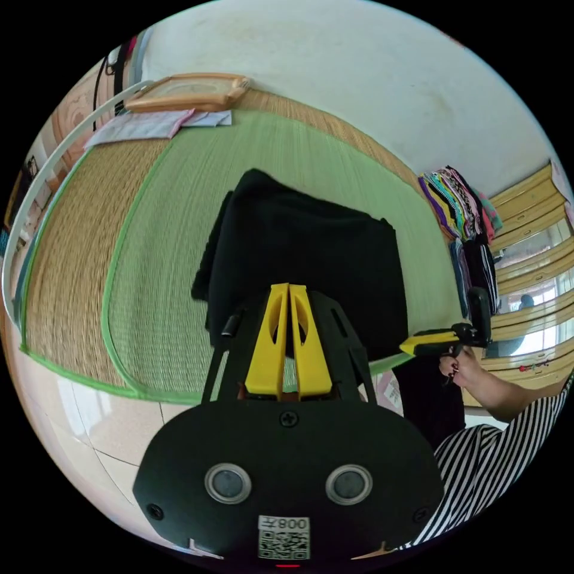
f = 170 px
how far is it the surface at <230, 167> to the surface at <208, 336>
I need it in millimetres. Close to 320 mm.
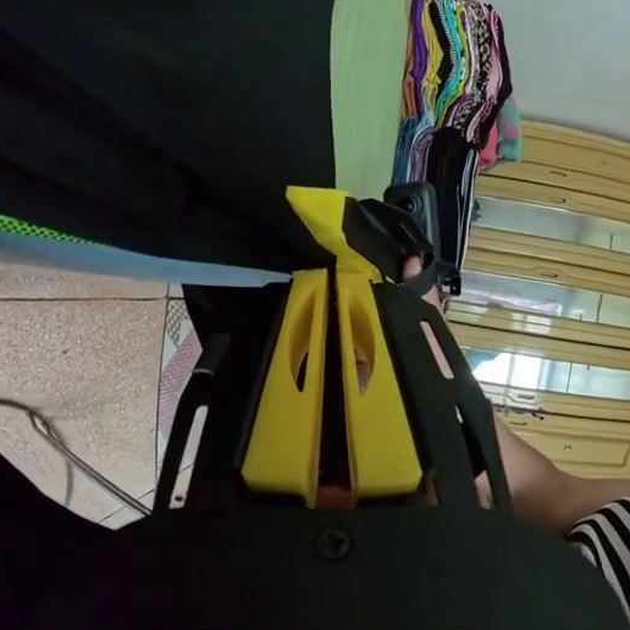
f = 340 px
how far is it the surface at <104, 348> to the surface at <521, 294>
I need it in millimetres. Close to 1795 mm.
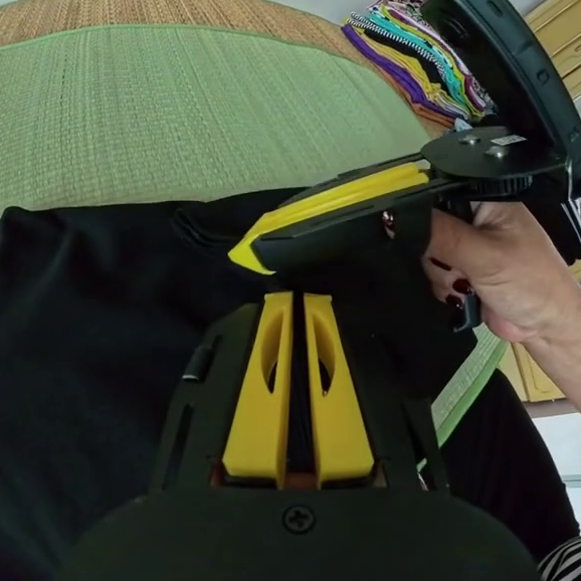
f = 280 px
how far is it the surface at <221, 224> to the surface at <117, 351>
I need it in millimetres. Close to 139 mm.
